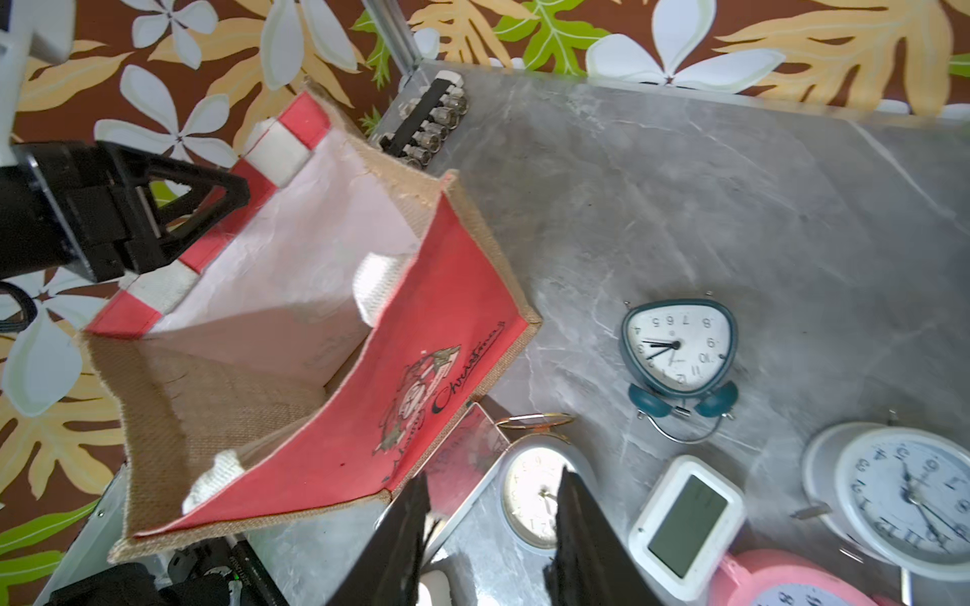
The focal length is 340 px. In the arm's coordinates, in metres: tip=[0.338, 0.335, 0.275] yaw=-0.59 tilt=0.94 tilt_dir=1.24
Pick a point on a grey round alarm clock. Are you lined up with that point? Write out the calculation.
Grey round alarm clock: at (529, 499)
Where the gripper would land, going straight down: (575, 478)
Gap right in the image ≈ -0.036 m
Gap up in the image ≈ -0.014 m
Image right, in the arm's axes = (cos(yaw), sin(yaw)) = (cos(-0.59), sin(-0.59)) = (0.831, -0.556)
Image up, in the arm's axes = (-sin(yaw), cos(yaw)) = (0.556, 0.831)
Move = gap right · image right + gap up · image up = -0.036 · (0.831, -0.556) + (-0.014) · (0.556, 0.831) = (-0.038, 0.008) m
New position = tip + move = (0.338, 0.335) + (-0.038, 0.008) = (0.300, 0.343) m
Length of the move = √((-0.038)² + 0.008²) = 0.039 m
Lined up (within 0.02 m)? 0.039 ≥ 0.02, so no
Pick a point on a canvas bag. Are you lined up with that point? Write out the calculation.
Canvas bag: at (430, 336)
Where the gripper would land, going straight down: (575, 478)
Gap right in the image ≈ -0.082 m
Gap up in the image ≈ 0.090 m
Image right, in the arm's axes = (cos(yaw), sin(yaw)) = (cos(-0.59), sin(-0.59)) = (0.831, -0.556)
Image up, in the arm's axes = (-sin(yaw), cos(yaw)) = (0.556, 0.831)
Move = gap right · image right + gap up · image up = -0.082 · (0.831, -0.556) + 0.090 · (0.556, 0.831) = (-0.018, 0.120) m
New position = tip + move = (0.338, 0.335) + (-0.018, 0.120) = (0.320, 0.455) m
Length of the move = √((-0.018)² + 0.120²) = 0.121 m
Lined up (within 0.02 m)? 0.121 ≥ 0.02, so no
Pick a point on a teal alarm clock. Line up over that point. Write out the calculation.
Teal alarm clock: at (677, 349)
Where the gripper would land, going straight down: (575, 478)
Gap right in the image ≈ 0.098 m
Gap up in the image ≈ 0.094 m
Image right, in the arm's axes = (cos(yaw), sin(yaw)) = (cos(-0.59), sin(-0.59)) = (0.831, -0.556)
Image up, in the arm's axes = (-sin(yaw), cos(yaw)) = (0.556, 0.831)
Move = gap right · image right + gap up · image up = 0.098 · (0.831, -0.556) + 0.094 · (0.556, 0.831) = (0.134, 0.024) m
New position = tip + move = (0.338, 0.335) + (0.134, 0.024) = (0.472, 0.359) m
Length of the move = √(0.134² + 0.024²) = 0.136 m
Already lined up (within 0.02 m)? 0.136 ≥ 0.02, so no
